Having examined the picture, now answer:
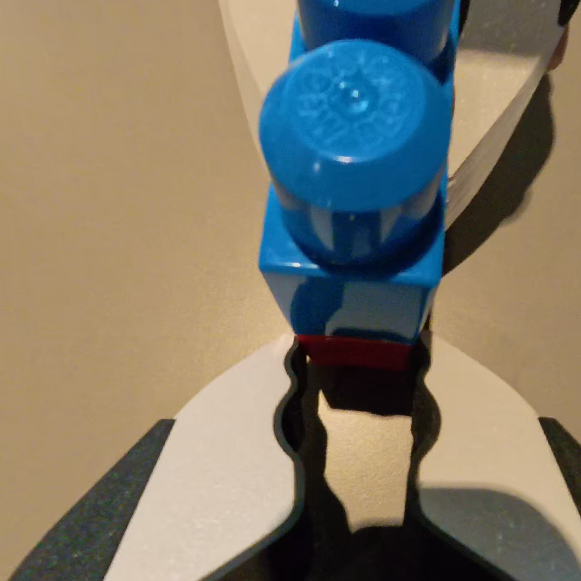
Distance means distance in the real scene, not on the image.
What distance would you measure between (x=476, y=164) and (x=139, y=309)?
0.118 m

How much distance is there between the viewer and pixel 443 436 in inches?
3.20

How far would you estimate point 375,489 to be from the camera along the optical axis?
0.128 m

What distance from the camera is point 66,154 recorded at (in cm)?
19.4

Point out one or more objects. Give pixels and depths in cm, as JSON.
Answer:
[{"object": "plain beige tabletop", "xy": [32, 193], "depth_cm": 19.0}, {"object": "red block", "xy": [353, 352], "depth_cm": 11.8}, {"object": "blue mega block", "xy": [363, 136], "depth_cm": 6.1}]

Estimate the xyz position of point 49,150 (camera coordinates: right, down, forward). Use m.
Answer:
(-0.086, -0.048, 0.196)

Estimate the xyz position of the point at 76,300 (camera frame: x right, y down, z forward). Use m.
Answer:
(-0.072, 0.006, 0.170)

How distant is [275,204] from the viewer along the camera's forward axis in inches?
3.31

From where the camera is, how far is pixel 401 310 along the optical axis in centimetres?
8.4

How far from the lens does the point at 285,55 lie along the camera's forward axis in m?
0.120

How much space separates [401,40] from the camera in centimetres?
7.6

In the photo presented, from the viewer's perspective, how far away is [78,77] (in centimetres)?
20.7
